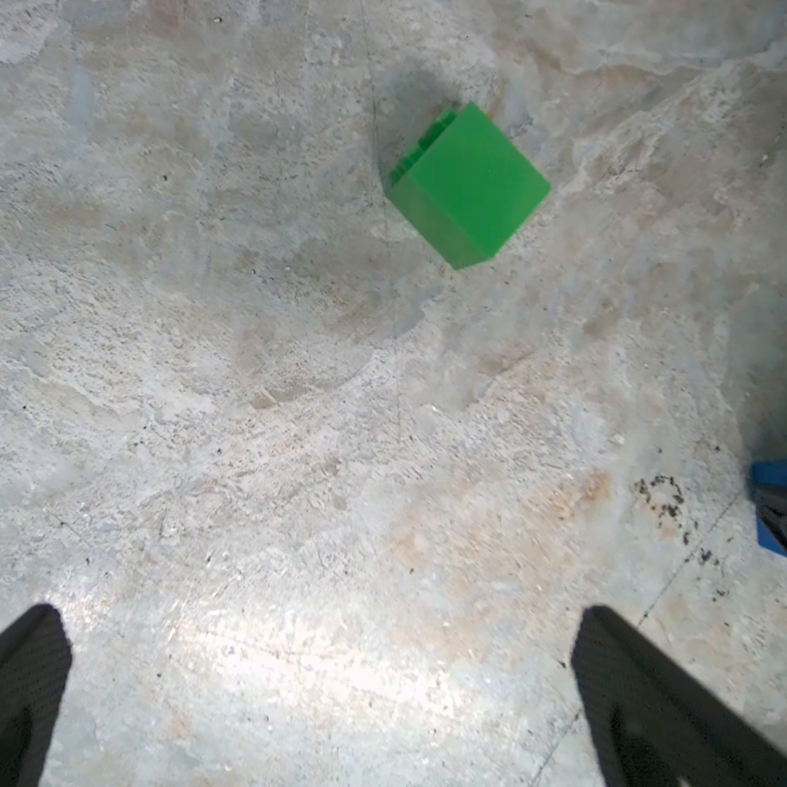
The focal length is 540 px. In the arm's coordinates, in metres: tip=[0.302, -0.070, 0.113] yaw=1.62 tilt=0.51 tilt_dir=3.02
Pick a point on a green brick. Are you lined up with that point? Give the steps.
Green brick: at (465, 185)
Spot straight below the gripper: (294, 473)
Error right in the picture ≈ 0.055 m
Error up in the picture ≈ 0.092 m
Picture right, in the arm's axes = (cos(yaw), sin(yaw)) = (cos(1.62), sin(1.62)) = (-0.049, 0.999)
Picture up, in the arm's axes = (-sin(yaw), cos(yaw)) = (-0.999, -0.049)
Move = error right × picture right + error up × picture up = 0.055 × (-0.049, 0.999) + 0.092 × (-0.999, -0.049) = (-0.095, 0.050) m
Target = tip + move = (0.302, -0.070) + (-0.095, 0.050) = (0.207, -0.020) m
Distance to move = √((-0.095)² + 0.050²) = 0.107 m
Lined up (within 0.02 m)? 0.107 ≥ 0.02, so no
